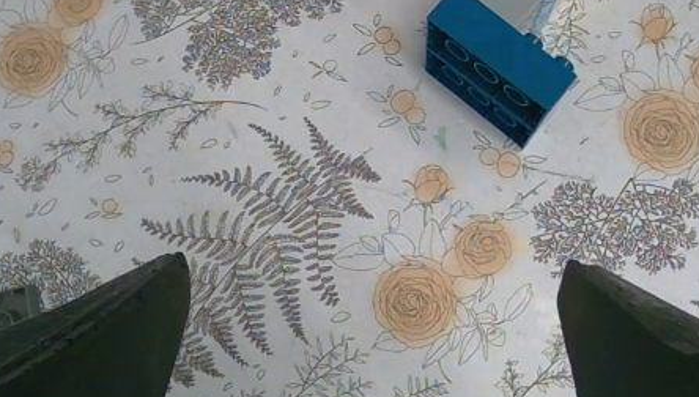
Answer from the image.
Of pixel column 628, row 356 and pixel column 92, row 248, nearest the camera position is pixel column 628, row 356.
The photo places pixel column 584, row 248 at a depth of thirteen inches.
In this image, the depth of pixel column 299, row 393 is roughly thirteen inches.
Measured from the camera, pixel column 48, row 293 is thirteen inches away.
In this image, the depth of pixel column 258, row 265 is roughly thirteen inches.
From where the picture was taken, pixel column 347, row 62 is about fourteen inches away.
